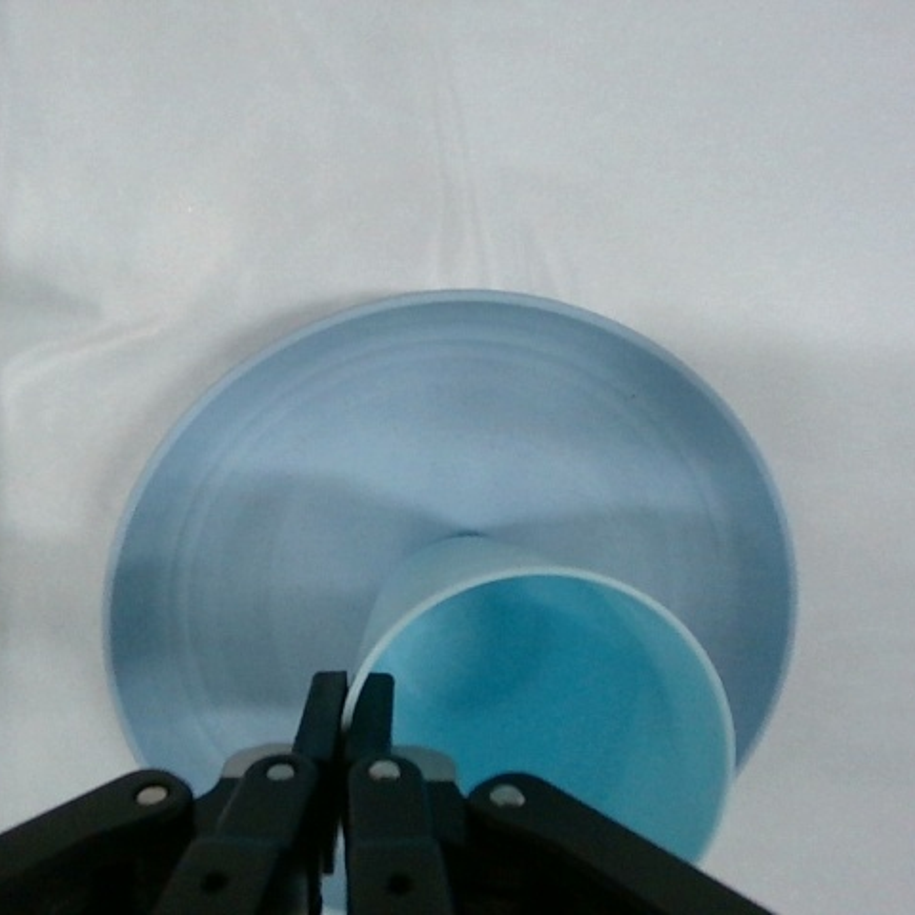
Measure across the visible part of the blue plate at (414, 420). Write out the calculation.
Physical size ≈ 19.5 cm
Opposite edges: (116, 549), (782, 519)
Apparent size = sqrt((782 - 116)^2 + (549 - 519)^2) = 667 px
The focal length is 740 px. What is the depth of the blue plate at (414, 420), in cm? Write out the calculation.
Depth = focal length * physical size / apparent size = 740 * 19.5 / 667 = 21.6 cm
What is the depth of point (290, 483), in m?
0.213
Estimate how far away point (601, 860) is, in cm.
9.5
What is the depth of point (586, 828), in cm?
10.2
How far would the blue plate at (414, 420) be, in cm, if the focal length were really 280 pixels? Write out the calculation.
Depth = focal length * physical size / apparent size = 280 * 19.5 / 667 = 8.2 cm
